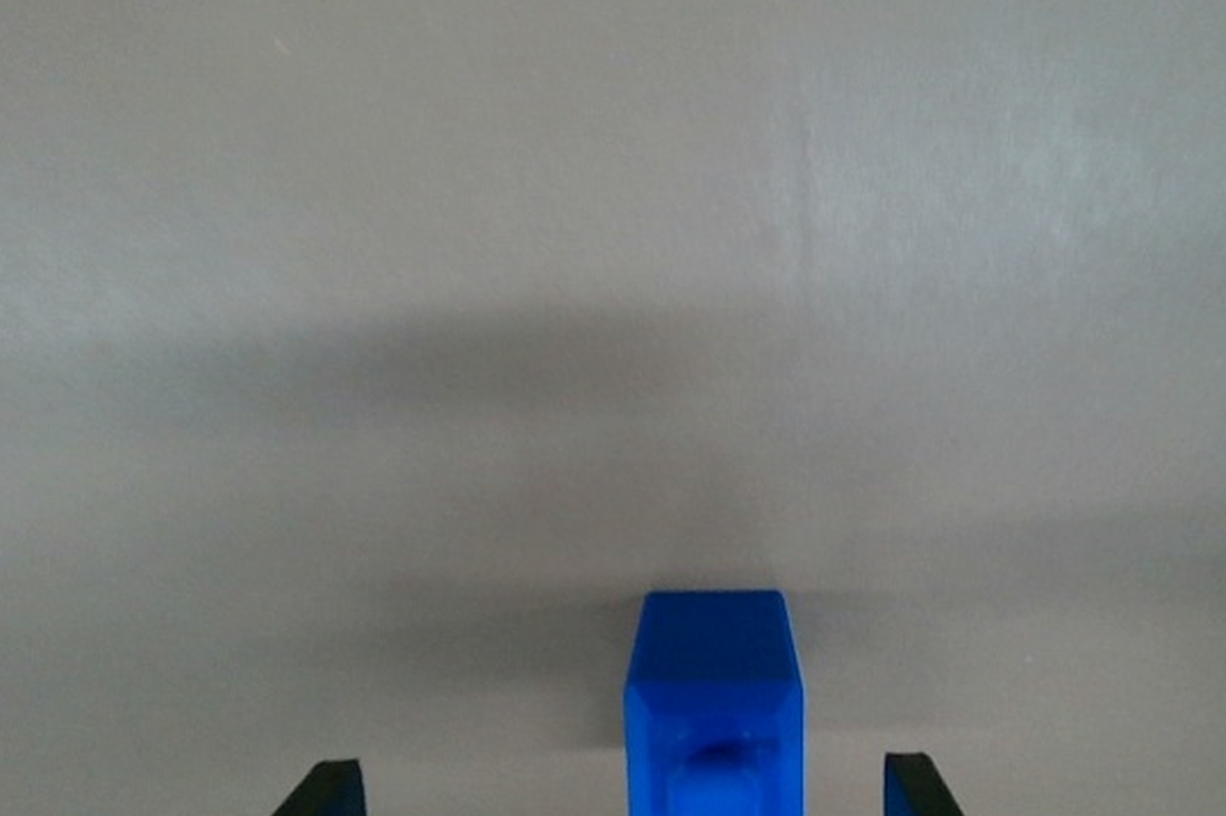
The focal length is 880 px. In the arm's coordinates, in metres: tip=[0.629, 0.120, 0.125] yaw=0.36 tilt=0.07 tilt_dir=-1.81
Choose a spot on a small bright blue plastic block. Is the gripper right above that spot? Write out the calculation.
Small bright blue plastic block: at (715, 692)
Going straight down, the gripper lands at: (675, 537)
Gap right in the image ≈ 0.013 m
Gap up in the image ≈ -0.021 m
Image right, in the arm's axes = (cos(yaw), sin(yaw)) = (cos(0.36), sin(0.36)) = (0.936, 0.352)
Image up, in the arm's axes = (-sin(yaw), cos(yaw)) = (-0.352, 0.936)
Move = gap right × image right + gap up × image up = 0.013 × (0.936, 0.352) + (-0.021) × (-0.352, 0.936) = (0.020, -0.015) m
New position = tip + move = (0.629, 0.120) + (0.020, -0.015) = (0.649, 0.105) m
Length of the move = √(0.020² + (-0.015)²) = 0.025 m
Lined up (within 0.02 m)? 0.025 ≥ 0.02, so no
